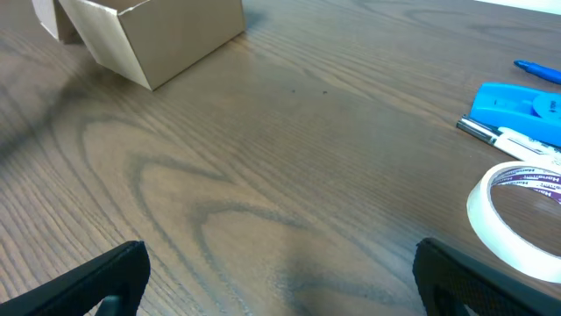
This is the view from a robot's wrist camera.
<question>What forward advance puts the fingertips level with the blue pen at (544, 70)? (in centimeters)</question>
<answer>~27.9 centimeters</answer>
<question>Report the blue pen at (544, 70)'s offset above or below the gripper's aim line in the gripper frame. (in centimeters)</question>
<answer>2.5 centimeters up</answer>
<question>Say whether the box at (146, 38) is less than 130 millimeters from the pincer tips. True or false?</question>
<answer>False</answer>
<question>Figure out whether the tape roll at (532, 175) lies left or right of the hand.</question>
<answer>Right</answer>
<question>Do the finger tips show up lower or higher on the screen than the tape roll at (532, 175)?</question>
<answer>Lower</answer>
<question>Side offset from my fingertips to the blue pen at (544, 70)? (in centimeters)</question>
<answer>31.6 centimeters to the right</answer>
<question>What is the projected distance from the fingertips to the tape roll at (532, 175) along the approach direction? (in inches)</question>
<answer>~5.5 inches</answer>
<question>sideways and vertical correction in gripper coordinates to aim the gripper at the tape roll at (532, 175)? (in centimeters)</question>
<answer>21.4 centimeters to the right, 4.2 centimeters down</answer>
